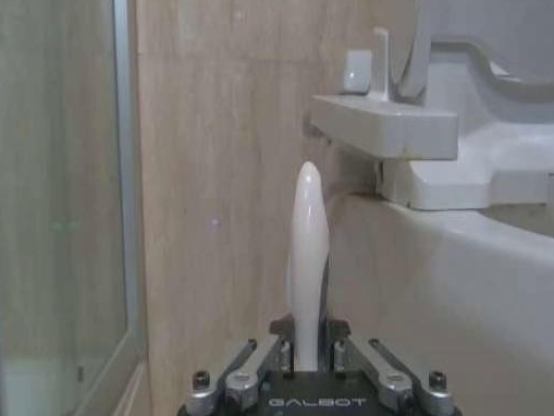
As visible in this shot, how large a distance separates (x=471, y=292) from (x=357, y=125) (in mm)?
132

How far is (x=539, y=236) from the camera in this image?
0.845 ft

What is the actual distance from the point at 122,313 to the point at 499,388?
2.255ft

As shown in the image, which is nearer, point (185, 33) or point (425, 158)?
point (425, 158)

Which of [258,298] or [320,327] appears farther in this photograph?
[258,298]

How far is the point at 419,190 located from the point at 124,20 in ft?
2.113

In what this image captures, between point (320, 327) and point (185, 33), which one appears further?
point (185, 33)

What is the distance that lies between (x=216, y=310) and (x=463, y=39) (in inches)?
23.13

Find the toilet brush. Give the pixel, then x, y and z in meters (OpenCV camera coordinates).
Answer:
(307, 260), at (0.017, 0.022, 0.192)

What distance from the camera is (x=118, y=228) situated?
0.733 meters

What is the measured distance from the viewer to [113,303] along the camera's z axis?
69.9 centimetres

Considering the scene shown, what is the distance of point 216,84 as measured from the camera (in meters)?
0.744

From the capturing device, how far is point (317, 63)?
0.760 meters

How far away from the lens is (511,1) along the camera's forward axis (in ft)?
1.288

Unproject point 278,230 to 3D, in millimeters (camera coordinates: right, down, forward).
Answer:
(3, 36, 770)

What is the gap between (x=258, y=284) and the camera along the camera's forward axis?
0.772 metres

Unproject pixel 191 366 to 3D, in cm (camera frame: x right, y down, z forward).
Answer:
(-18.5, 25.7, 77.0)

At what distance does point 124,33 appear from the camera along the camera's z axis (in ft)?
2.398
